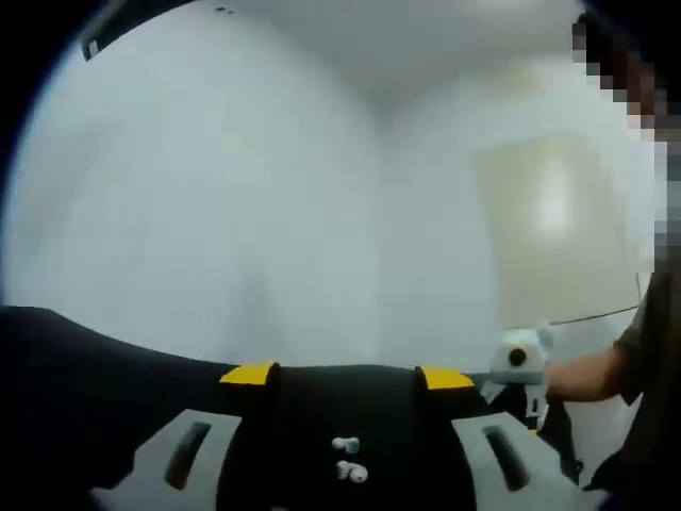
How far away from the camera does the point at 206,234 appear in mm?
512

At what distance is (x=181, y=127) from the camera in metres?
0.435

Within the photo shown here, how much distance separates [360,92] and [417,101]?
36.5cm

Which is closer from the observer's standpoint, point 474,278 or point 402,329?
point 474,278

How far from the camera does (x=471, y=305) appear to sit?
0.693 meters

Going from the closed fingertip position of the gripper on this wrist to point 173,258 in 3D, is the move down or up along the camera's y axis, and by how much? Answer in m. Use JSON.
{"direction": "up", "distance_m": 0.062}

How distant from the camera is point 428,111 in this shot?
1009 millimetres

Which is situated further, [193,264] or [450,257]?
[450,257]

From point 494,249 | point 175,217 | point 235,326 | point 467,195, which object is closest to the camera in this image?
point 175,217

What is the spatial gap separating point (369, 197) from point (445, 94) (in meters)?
0.827

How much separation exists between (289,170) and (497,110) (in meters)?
1.024

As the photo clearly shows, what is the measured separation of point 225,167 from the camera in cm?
55.4

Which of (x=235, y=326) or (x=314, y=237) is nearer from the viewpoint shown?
(x=235, y=326)

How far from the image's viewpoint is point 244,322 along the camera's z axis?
0.564 meters

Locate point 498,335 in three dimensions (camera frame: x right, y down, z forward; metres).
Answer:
(0.505, 0.242, 0.597)

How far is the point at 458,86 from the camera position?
0.891m

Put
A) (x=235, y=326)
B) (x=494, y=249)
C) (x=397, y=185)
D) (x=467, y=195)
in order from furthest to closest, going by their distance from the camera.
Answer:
(x=397, y=185) > (x=467, y=195) > (x=494, y=249) > (x=235, y=326)

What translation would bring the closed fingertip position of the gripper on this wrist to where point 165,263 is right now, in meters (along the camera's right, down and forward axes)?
(-0.441, -0.049, 0.296)

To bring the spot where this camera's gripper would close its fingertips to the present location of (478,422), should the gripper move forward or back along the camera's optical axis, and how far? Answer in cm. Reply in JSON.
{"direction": "back", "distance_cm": 7.6}

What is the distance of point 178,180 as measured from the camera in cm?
44.7

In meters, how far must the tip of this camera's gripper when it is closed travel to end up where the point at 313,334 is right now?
0.641

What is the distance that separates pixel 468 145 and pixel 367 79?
0.837 meters

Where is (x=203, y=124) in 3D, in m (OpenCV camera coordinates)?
(-0.440, -0.427, 0.490)

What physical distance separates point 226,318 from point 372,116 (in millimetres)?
1315

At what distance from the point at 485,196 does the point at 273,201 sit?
78.0 cm

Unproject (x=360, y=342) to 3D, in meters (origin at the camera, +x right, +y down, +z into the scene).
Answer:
(0.055, 0.322, 0.877)

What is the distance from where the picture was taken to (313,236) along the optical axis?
77.3cm
